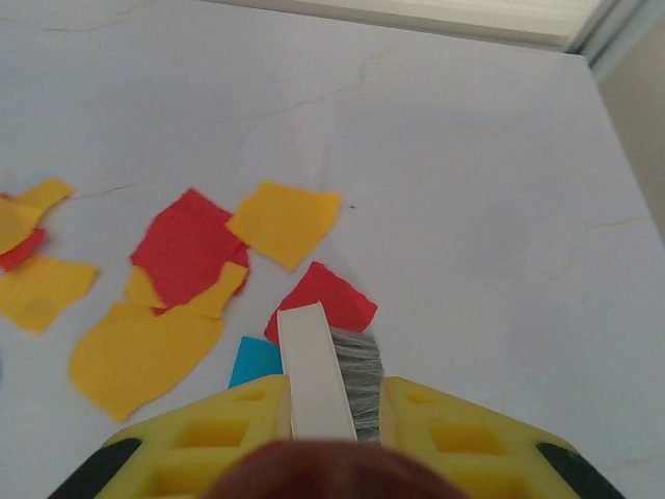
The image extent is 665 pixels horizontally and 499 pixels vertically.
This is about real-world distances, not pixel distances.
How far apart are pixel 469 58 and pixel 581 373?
0.992ft

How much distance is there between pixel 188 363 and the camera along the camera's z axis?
0.757ft

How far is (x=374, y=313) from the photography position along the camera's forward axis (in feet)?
0.856

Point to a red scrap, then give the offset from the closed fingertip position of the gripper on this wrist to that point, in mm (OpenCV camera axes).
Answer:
[330,294], offset (-1, -5, 167)

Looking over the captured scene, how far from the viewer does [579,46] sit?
45.0 cm

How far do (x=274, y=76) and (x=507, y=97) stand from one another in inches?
8.53

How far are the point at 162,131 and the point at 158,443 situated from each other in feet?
0.938

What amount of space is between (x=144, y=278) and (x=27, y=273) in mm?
67

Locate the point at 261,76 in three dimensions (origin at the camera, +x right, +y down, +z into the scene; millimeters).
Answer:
(-59, -147, 346)

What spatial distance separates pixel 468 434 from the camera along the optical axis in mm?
73

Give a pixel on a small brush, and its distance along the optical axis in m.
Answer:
[335,364], 0.168 m

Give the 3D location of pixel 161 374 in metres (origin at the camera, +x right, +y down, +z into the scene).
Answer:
(-0.094, 0.070, 0.226)

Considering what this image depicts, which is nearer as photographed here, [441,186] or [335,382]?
[335,382]

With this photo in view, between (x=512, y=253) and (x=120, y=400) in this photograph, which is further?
(x=512, y=253)

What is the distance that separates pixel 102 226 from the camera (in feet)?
0.858

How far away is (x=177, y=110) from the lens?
1.034 feet

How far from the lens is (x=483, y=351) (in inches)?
10.23

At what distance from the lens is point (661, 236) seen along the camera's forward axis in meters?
0.344

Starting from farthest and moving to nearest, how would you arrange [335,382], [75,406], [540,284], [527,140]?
[527,140], [540,284], [75,406], [335,382]
